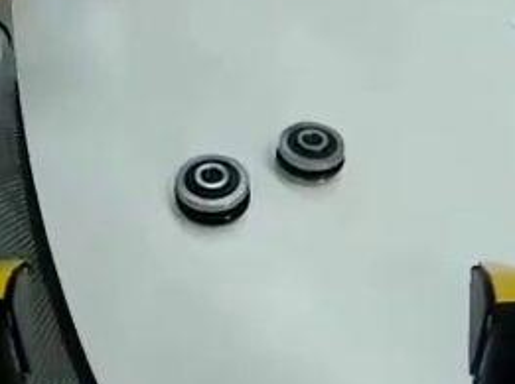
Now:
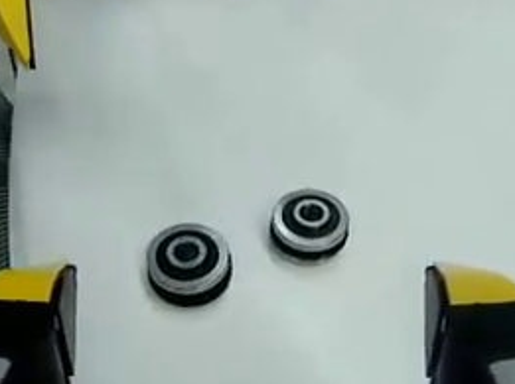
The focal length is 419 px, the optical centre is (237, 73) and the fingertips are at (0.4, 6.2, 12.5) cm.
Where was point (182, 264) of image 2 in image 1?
[209, 185]
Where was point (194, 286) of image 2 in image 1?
[220, 204]
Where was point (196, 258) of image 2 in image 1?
[220, 180]
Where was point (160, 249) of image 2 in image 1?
[186, 175]
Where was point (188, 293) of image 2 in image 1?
[215, 211]
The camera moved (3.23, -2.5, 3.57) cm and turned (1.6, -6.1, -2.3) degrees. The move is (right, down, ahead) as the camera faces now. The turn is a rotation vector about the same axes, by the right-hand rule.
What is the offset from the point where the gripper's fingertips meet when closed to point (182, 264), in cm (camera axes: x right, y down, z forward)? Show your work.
Match in image 1: (209, 185)
Lens distortion: large, but it mostly cancels out here
Without the rotation = (209, 185) rotated by (-1.6, 6.1, 2.3) degrees = (249, 197)
Shift in x = 249 - 182 = 67 px
Pixels from centre = 249 - 237 = 12 px
Depth = (focal length * move right - pixels from centre * move ahead) / shift = (419 * 3.23 - 12 * 3.57) / 67 = (1353.37 - 42.84) / 67 = 1310.53 / 67 = 19.6 cm
Right of the camera: about -2.8 cm
Down from the camera: about 9.7 cm
From the fingertips = (right, down, depth) - fingertips = (-2.8, 9.7, 19.6) - (0.4, 6.2, 12.5) = (-3.2, 3.5, 7.1) cm
Between the fingers? no
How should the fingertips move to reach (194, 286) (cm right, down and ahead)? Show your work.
Match in image 1: (220, 204)
Lens distortion: too large to triangulate
Estimated depth: about 18.0 cm
Right of the camera: about -2.0 cm
Down from the camera: about 10.1 cm
From the fingertips = (right, down, depth) - fingertips = (-2.0, 10.1, 18.0) - (0.4, 6.2, 12.5) = (-2.4, 3.9, 5.5) cm
Between the fingers? no
